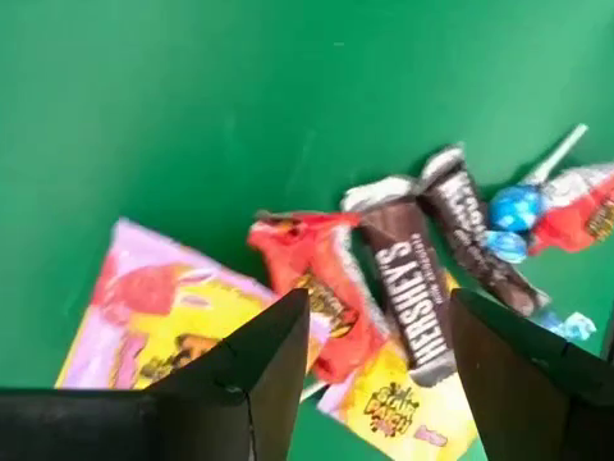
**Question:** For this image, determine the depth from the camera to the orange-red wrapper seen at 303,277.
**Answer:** 13.8 centimetres

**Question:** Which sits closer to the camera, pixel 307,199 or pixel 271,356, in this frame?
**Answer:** pixel 271,356

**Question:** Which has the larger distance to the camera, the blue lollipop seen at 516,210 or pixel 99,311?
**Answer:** the blue lollipop seen at 516,210

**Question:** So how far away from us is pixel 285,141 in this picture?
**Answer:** 15.5 centimetres

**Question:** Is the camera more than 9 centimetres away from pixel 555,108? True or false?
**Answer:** true

